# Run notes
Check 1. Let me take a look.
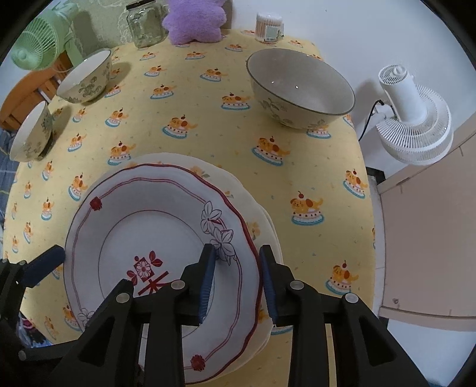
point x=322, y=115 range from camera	14 cm
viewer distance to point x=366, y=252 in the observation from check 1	17 cm
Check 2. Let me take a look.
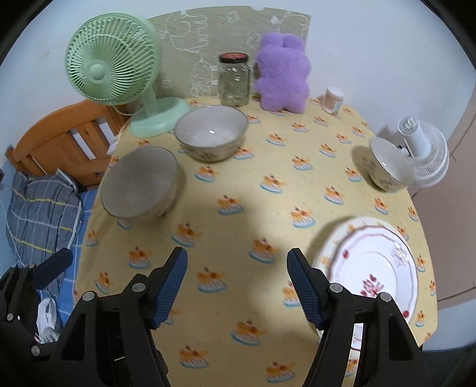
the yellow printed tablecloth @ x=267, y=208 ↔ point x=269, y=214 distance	1 cm
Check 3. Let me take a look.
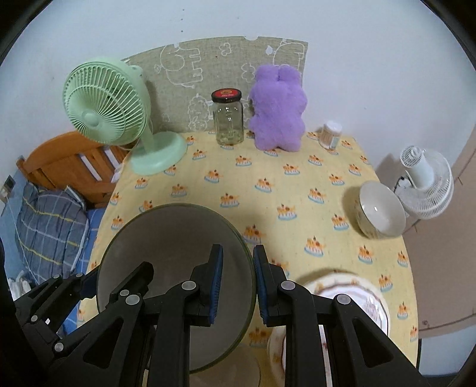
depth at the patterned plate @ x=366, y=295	20 cm
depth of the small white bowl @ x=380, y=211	30 cm
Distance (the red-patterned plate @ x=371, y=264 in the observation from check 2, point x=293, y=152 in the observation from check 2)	25 cm
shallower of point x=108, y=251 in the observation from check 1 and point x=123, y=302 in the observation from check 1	point x=123, y=302 in the observation from check 1
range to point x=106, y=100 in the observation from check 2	25 cm
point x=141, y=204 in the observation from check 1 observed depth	14 cm
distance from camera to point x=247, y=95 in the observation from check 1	22 cm
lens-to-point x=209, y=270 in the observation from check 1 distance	10 cm
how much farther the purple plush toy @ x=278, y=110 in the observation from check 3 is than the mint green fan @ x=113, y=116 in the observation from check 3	13 cm
